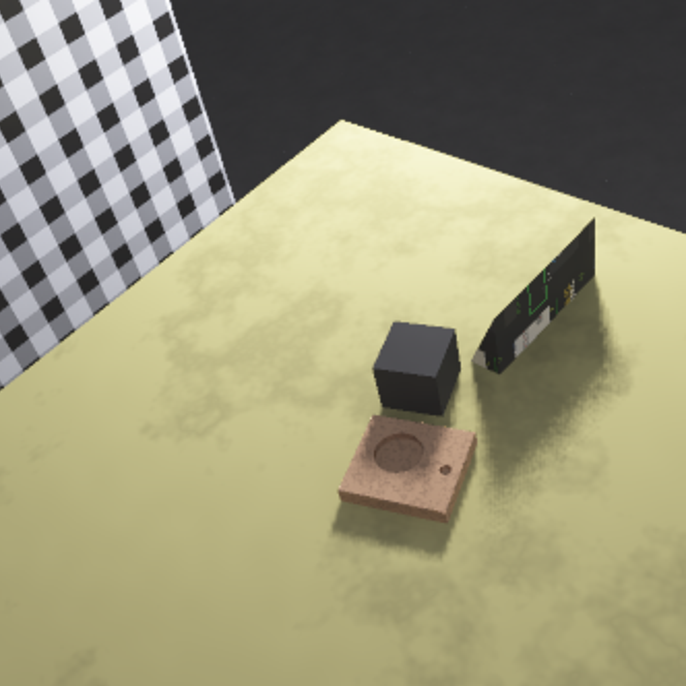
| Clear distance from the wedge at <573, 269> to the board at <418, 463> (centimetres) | 6 |
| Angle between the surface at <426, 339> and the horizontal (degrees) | 0 |
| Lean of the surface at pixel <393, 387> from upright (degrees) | 0 |
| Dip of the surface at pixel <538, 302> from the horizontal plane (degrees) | 90 |
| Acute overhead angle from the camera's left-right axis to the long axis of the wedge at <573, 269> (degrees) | 48 |
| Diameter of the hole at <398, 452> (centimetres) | 3 |
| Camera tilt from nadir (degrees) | 46 |
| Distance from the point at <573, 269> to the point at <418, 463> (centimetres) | 17 |
